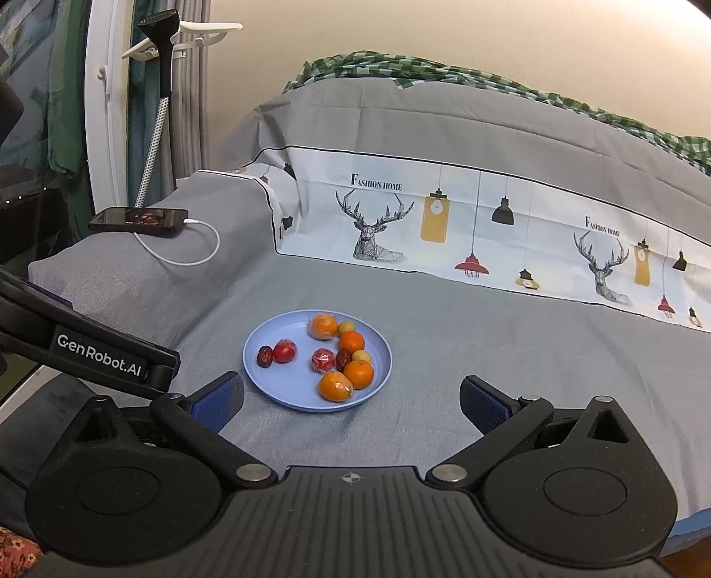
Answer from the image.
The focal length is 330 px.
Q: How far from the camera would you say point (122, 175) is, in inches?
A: That's 35.6 inches.
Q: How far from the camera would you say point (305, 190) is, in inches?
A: That's 31.0 inches.
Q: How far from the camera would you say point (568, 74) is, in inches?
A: That's 26.5 inches.
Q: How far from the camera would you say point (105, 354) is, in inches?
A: That's 3.6 inches.
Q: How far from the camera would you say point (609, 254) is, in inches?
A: That's 26.7 inches.
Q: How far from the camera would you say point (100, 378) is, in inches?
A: That's 3.5 inches.
